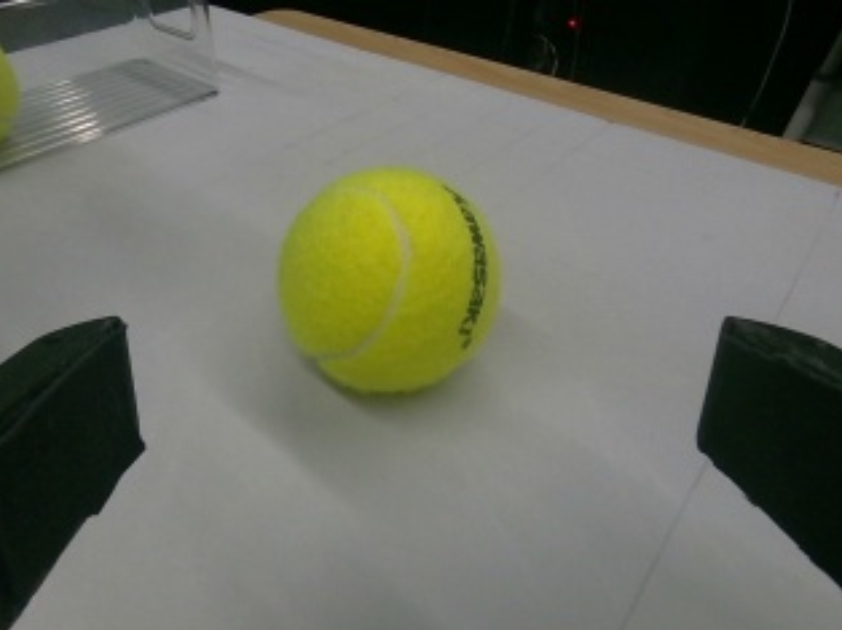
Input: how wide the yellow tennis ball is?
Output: 6.2 cm
